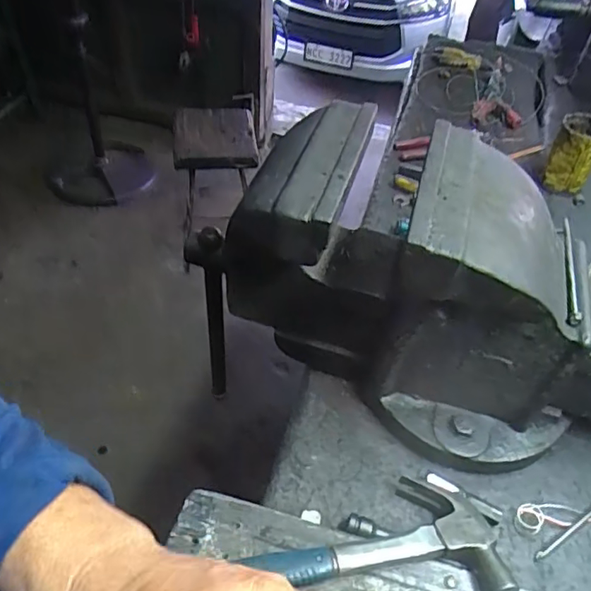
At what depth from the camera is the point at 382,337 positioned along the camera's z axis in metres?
0.573

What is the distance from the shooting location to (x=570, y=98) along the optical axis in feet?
4.059

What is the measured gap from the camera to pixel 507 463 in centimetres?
57.3

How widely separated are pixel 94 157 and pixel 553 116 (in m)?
1.756

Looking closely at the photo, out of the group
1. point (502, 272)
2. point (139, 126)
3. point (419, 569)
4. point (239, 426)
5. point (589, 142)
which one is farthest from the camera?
point (139, 126)

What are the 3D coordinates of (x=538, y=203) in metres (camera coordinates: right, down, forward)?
(0.246, -0.092, 0.544)

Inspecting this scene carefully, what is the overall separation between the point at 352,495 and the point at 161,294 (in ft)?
4.493

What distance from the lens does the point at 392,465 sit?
58.0cm

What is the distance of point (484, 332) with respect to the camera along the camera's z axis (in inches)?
19.67

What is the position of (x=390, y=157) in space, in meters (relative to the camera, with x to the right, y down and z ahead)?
(0.179, -0.259, 1.024)

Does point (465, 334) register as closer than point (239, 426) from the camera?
Yes

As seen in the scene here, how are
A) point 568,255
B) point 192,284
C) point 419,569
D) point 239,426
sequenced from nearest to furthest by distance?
point 419,569
point 568,255
point 239,426
point 192,284

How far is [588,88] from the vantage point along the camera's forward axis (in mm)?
1146

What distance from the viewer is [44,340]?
6.105 ft

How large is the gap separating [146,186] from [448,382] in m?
1.814

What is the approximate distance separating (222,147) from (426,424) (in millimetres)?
1346

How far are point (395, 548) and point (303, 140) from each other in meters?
0.394

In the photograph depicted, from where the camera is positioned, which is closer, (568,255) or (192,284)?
(568,255)

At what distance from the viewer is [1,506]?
251 mm

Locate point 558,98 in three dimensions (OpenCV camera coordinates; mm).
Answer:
(596, -446, 1229)

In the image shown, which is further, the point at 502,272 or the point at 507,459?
the point at 507,459

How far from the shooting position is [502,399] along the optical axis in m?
0.558
